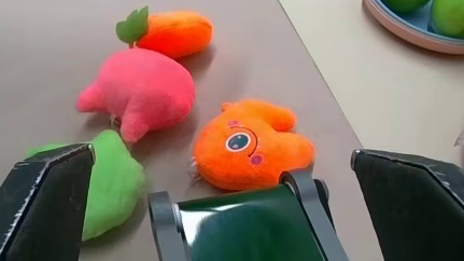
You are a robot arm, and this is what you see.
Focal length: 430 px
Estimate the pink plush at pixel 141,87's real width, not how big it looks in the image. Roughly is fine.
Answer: 3 inches
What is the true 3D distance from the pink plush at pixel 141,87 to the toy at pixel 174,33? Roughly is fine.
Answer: 3 inches
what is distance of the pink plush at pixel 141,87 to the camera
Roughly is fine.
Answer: 14 inches
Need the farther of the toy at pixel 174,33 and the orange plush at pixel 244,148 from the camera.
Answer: The toy
